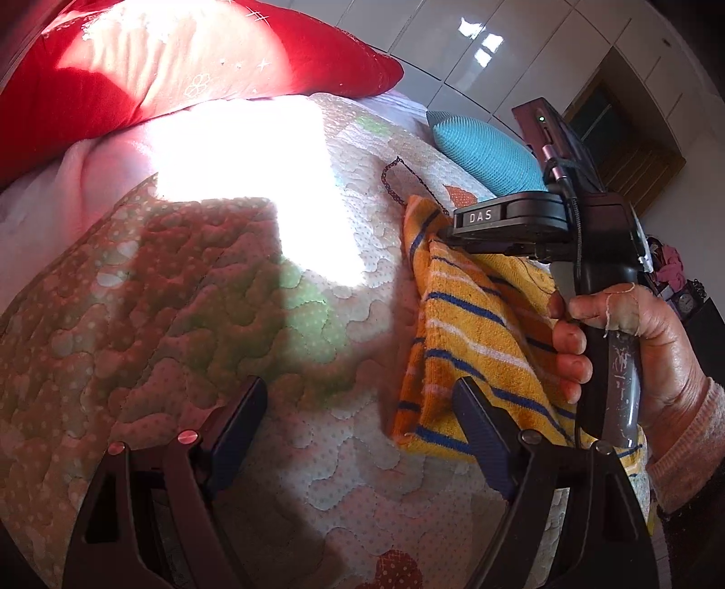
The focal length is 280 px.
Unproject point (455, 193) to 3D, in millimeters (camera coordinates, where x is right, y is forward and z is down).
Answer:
(151, 397, -173)

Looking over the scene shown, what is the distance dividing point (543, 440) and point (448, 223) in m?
0.22

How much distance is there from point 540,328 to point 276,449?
0.21 m

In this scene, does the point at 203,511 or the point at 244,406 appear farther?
the point at 244,406

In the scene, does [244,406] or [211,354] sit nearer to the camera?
[244,406]

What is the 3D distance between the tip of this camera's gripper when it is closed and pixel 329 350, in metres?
0.02

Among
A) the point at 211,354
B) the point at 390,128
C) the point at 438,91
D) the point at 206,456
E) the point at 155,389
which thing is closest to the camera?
the point at 206,456

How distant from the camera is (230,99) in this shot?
274mm

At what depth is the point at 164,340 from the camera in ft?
0.34

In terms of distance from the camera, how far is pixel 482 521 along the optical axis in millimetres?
114

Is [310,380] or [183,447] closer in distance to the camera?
[183,447]

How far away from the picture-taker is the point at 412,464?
125 millimetres

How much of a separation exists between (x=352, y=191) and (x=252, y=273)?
15.0 centimetres

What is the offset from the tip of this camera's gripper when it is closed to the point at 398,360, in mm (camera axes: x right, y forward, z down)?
(24, 32, -1)

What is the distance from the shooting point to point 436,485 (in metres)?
0.12

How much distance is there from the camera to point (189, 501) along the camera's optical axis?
44 mm

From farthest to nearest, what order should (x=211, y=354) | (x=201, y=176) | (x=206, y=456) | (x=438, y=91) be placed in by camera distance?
(x=438, y=91)
(x=201, y=176)
(x=211, y=354)
(x=206, y=456)

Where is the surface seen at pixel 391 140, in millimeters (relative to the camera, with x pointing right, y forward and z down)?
(52, 398, -266)

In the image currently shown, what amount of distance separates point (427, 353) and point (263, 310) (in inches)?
3.48

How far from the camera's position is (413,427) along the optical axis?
125mm

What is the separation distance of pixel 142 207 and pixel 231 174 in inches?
3.22

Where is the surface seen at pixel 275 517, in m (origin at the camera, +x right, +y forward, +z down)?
(-0.033, 0.083, 0.085)

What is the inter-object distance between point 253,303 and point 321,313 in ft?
0.13

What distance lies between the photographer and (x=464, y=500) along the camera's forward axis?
0.393ft

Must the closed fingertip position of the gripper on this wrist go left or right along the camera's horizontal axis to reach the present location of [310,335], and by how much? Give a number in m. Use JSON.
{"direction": "left", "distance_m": 0.026}

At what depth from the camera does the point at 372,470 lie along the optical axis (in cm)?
11.4

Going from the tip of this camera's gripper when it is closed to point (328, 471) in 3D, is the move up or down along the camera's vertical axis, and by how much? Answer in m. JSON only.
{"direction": "down", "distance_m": 0.039}
